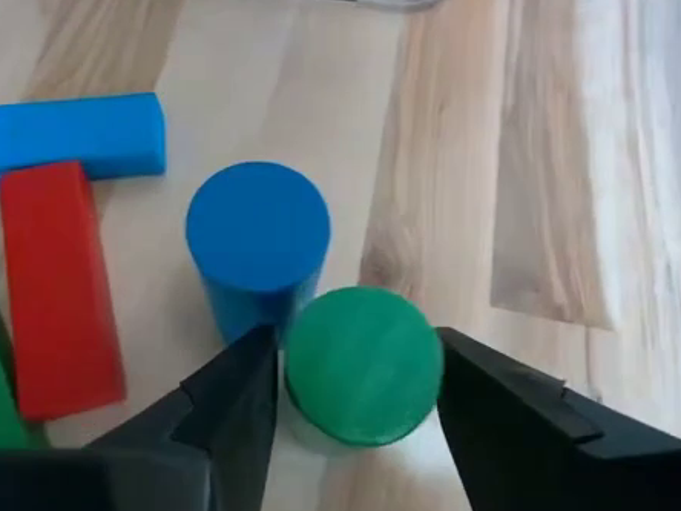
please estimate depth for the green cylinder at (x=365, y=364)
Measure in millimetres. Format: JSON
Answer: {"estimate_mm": 90}
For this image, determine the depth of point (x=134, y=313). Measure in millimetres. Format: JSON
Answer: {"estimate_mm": 150}
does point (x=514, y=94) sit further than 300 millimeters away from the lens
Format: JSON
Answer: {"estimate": false}
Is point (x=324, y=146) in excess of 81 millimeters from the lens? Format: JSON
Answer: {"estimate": true}
